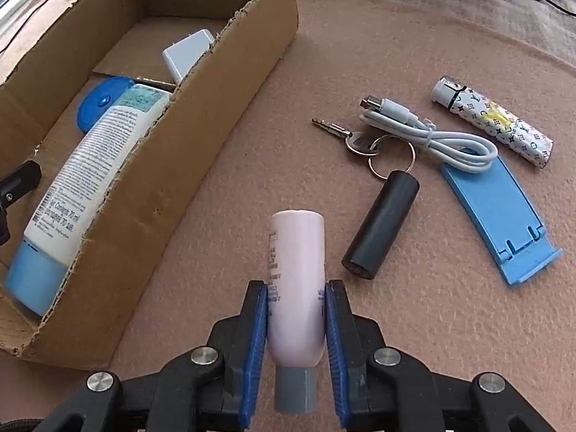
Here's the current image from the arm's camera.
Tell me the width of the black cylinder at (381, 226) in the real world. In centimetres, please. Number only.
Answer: 1.6
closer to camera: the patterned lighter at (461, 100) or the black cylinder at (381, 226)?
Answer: black cylinder
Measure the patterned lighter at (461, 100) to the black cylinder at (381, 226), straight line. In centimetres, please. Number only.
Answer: 9.6
